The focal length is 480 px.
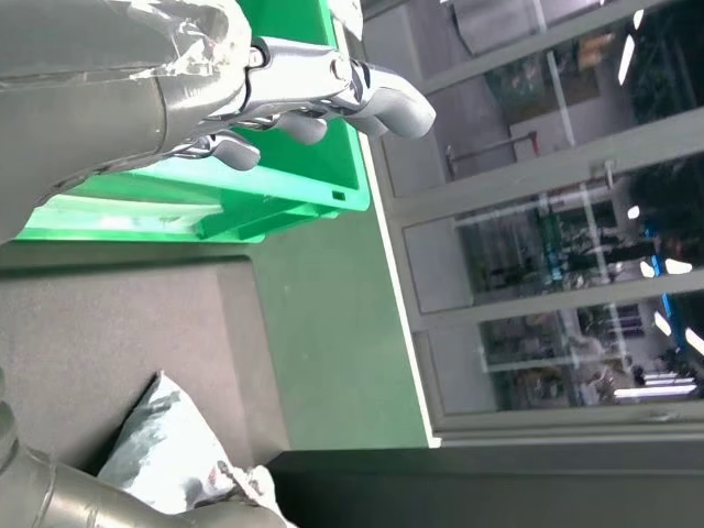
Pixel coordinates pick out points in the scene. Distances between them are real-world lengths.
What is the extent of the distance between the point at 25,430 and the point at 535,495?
0.238 m

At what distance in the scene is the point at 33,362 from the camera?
20.0 centimetres

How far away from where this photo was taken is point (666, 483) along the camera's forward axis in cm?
21.5

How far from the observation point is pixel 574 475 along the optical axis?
9.06 inches

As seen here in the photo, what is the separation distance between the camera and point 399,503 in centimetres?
27.0

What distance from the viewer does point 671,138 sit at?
6.408 ft

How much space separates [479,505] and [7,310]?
246mm

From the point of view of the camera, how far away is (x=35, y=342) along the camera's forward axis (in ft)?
0.664

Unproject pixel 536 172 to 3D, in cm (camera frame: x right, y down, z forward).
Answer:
(80.7, -40.5, 216.3)

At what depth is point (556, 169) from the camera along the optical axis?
2.128 m

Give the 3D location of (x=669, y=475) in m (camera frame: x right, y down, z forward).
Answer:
(0.137, 0.092, 0.215)

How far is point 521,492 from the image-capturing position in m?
0.241

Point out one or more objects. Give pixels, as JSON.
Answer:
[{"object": "parcel", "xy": [176, 457]}]
